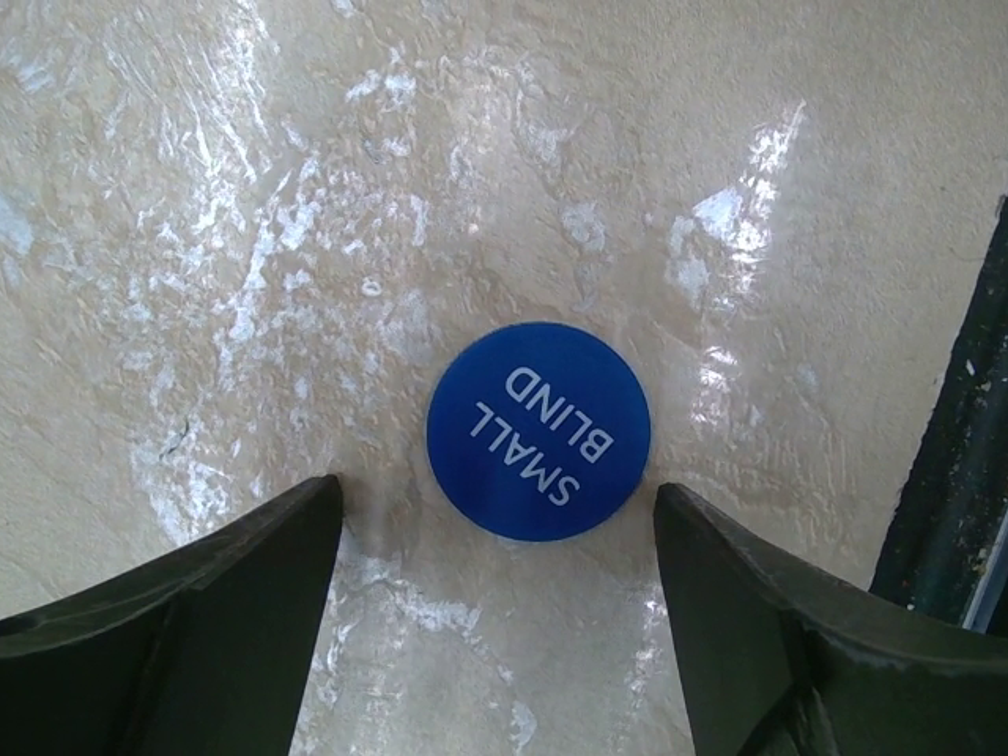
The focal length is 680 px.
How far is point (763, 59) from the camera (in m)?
0.140
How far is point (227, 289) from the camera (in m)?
0.144
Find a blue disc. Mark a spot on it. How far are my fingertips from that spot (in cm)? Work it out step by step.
Where the fingertips would meet: pixel (498, 494), depth: about 14.8 cm
Blue disc: pixel (539, 426), depth: about 14.8 cm
Forward = object depth - fingertip depth = 14.8 - 14.8 = 0.0 cm
Right of the fingertips: about 0.9 cm
Down from the fingertips: about -1.5 cm
Total distance = sqrt(forward^2 + right^2 + down^2) = sqrt(0.0^2 + 0.9^2 + (-1.5)^2) = 1.7 cm
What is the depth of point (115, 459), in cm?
14.9
